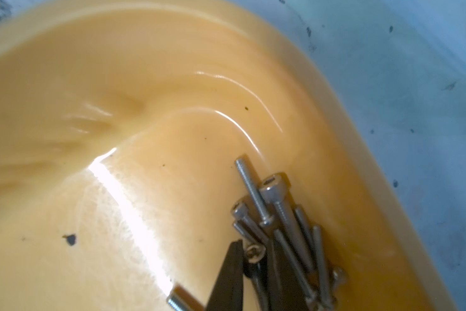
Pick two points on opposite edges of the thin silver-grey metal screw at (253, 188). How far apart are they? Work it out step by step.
Real span ≈ 3.5 cm
Opposite edges: (240, 157), (269, 225)
Span in the image = √((269 - 240)² + (225 - 157)²) = 74 px
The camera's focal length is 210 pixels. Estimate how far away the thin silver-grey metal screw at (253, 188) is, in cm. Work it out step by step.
Depth = focal length · real span / span in the image = 210 · 3.5 / 74 = 9.9 cm
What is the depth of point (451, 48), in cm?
12.3
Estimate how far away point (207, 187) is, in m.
0.107
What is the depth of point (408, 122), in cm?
12.0
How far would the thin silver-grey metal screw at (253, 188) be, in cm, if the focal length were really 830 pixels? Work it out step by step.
Depth = focal length · real span / span in the image = 830 · 3.5 / 74 = 39.3 cm
